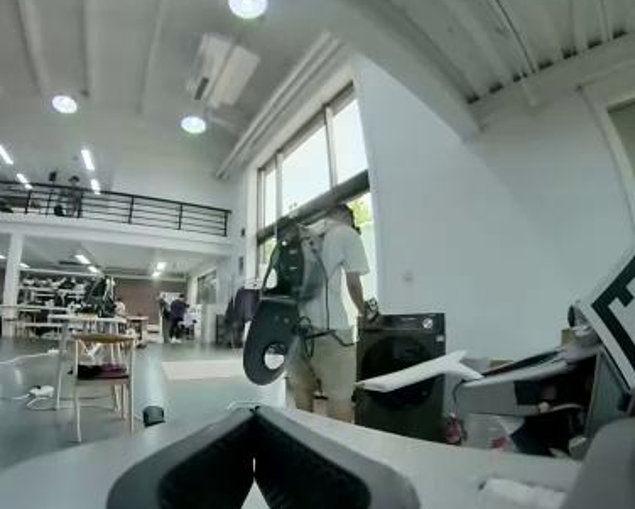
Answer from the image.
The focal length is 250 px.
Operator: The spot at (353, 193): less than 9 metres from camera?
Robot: yes
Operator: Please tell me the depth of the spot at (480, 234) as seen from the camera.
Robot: 2.14 metres
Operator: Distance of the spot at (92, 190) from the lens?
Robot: 4.51 metres
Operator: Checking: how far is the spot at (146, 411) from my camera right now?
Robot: 0.37 metres
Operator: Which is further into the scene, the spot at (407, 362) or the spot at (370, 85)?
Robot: the spot at (370, 85)
